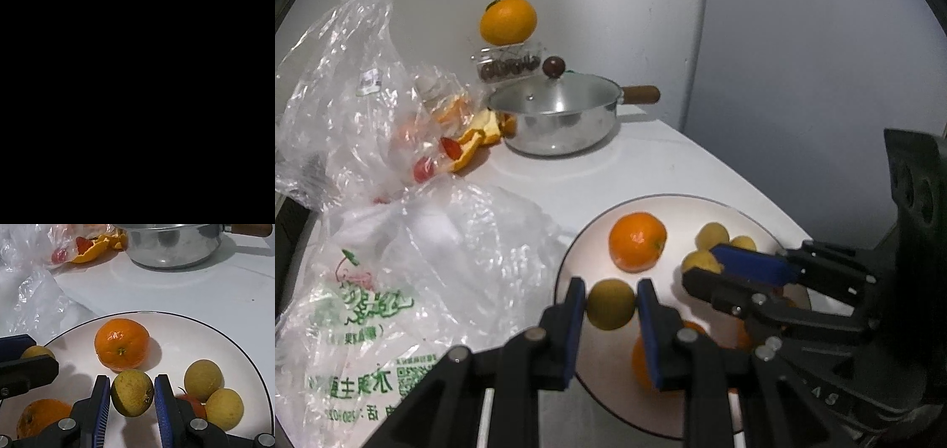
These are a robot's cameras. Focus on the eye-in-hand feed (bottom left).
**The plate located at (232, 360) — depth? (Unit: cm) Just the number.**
14.3

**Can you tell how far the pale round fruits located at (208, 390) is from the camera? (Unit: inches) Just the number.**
5.3

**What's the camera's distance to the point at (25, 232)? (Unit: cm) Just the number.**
30.8

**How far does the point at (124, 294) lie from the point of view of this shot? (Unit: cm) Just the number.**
27.0

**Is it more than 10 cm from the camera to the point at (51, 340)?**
Yes

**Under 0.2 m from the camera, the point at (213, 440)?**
Yes

